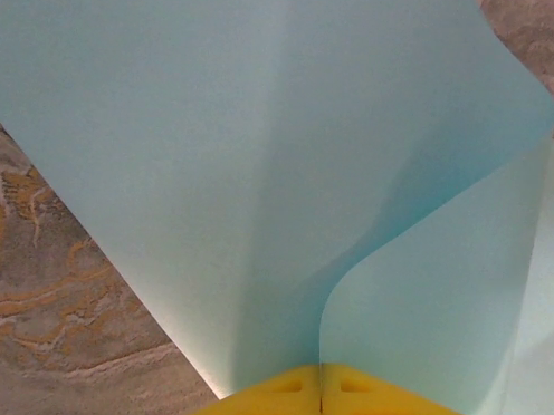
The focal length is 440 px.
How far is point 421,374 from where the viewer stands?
9.5cm

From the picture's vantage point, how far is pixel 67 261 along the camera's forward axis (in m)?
0.086

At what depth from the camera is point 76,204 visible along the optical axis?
0.087 meters

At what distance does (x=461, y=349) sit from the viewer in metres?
0.097

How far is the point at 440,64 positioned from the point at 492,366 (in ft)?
0.236

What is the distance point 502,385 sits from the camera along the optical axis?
9.9 centimetres

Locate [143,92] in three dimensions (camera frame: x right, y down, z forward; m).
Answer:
(-0.026, -0.023, 0.089)

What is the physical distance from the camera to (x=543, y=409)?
10.2cm

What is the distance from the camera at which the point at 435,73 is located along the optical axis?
9.8 cm

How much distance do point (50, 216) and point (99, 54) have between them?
3.3 centimetres

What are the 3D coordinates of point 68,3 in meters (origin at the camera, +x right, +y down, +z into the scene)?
(-0.039, -0.039, 0.087)

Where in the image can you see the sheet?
(228, 158)

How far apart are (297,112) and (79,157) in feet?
0.143

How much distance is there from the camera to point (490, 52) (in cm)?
10.0
